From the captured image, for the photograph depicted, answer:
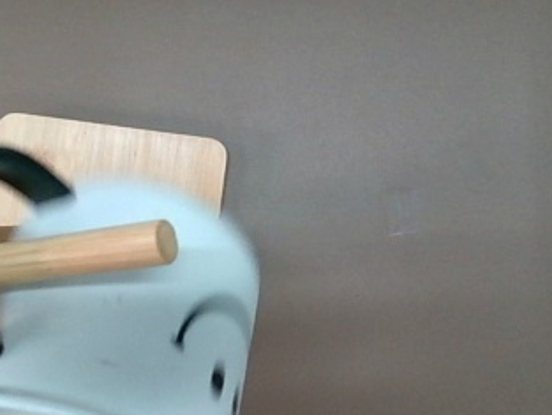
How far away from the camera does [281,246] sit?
0.474 metres

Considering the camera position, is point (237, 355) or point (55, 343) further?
point (237, 355)

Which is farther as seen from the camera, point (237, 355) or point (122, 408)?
point (237, 355)

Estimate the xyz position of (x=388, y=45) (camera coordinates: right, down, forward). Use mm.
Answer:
(76, -110, 482)

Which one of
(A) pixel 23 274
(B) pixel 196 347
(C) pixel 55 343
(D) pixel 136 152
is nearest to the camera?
(A) pixel 23 274

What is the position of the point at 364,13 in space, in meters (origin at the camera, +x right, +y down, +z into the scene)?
(0.059, -0.132, 0.482)

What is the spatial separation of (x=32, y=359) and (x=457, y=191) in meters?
0.365

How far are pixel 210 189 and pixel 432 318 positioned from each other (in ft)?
0.581

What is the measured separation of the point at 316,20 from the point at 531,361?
278mm

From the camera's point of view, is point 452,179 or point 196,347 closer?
point 196,347

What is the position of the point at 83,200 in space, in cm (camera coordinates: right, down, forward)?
(-5.8, -0.2, 20.2)

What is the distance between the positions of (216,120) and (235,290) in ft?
0.856

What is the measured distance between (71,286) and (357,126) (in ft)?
1.061

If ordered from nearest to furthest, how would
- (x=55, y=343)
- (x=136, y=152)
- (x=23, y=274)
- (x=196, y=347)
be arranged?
1. (x=23, y=274)
2. (x=55, y=343)
3. (x=196, y=347)
4. (x=136, y=152)

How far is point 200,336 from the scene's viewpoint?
0.202 m

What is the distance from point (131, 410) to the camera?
17.2 cm

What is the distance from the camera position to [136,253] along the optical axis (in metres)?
0.144

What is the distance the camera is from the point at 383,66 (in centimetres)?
48.2

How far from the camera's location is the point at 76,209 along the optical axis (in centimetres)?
19.7

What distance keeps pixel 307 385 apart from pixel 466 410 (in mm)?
112

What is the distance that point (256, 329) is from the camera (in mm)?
471

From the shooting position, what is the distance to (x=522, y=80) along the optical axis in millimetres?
486

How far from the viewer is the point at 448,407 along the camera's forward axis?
477mm
